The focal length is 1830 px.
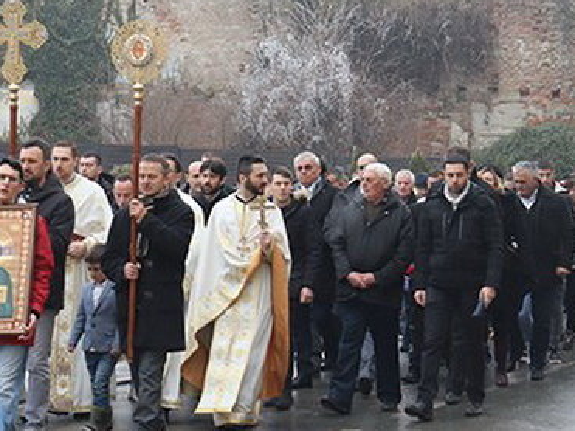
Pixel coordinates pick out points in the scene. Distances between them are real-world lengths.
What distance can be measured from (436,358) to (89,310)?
105 inches

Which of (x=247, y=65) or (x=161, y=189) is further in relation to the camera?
(x=247, y=65)

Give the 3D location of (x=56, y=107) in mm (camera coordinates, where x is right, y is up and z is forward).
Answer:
(-5995, 2796, 47691)

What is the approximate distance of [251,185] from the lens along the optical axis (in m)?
13.7

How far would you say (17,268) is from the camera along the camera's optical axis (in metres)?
11.3

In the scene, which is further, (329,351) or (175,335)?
(329,351)

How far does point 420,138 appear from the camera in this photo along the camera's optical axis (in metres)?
50.7

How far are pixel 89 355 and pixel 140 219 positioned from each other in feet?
6.09

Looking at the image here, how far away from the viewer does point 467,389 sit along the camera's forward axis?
1428cm

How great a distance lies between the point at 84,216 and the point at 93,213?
0.25 feet

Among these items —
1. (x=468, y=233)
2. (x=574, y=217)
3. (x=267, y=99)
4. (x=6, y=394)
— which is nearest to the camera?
(x=6, y=394)

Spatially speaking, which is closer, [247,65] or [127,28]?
[127,28]

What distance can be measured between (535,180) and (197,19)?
34262 millimetres

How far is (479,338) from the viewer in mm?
14491

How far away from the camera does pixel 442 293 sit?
14.2m

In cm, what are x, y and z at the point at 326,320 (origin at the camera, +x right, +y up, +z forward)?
(34, -91, 1592)

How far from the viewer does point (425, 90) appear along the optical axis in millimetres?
50594

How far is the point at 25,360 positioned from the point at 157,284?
107 cm

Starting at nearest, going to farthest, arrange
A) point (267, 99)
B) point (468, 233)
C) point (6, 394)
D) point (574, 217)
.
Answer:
point (6, 394) < point (468, 233) < point (574, 217) < point (267, 99)

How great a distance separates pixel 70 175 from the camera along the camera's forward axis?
542 inches

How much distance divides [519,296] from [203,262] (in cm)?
421

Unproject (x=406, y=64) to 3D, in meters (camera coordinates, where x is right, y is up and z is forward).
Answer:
(3.28, 4.15, 50.38)

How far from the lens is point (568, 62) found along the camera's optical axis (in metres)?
50.9
